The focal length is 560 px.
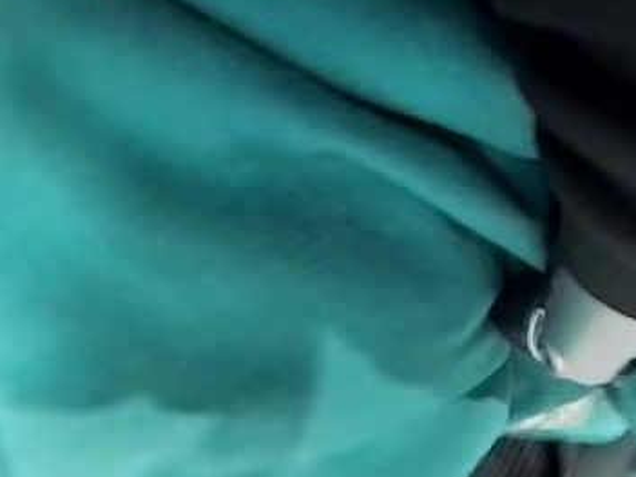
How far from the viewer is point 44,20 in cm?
8.5

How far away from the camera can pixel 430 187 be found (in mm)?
81

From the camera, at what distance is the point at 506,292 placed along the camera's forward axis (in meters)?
0.093

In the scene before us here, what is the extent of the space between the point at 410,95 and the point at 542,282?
0.036m

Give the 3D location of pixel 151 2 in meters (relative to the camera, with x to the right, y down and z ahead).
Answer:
(-0.021, -0.030, 0.079)

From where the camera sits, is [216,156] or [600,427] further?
[600,427]

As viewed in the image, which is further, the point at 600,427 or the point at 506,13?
the point at 600,427

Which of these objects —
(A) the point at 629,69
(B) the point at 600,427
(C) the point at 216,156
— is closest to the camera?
(A) the point at 629,69

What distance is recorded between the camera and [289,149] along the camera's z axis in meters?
0.081

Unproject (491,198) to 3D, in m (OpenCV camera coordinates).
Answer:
(0.025, -0.006, 0.081)

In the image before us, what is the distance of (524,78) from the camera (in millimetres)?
64

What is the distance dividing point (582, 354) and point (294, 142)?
0.058m

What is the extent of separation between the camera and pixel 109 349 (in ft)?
0.331

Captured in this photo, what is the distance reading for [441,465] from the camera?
0.385 ft

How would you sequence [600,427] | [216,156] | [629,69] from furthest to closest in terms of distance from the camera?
[600,427] > [216,156] > [629,69]

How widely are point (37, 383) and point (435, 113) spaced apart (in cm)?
7.9

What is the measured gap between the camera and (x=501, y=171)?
3.18 inches

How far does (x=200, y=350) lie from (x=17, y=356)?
2.9cm

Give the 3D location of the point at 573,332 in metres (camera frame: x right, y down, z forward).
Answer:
(0.041, 0.015, 0.086)

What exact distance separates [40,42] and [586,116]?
2.91 inches

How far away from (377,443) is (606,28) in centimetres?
8.5

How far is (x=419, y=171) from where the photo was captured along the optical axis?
81 mm
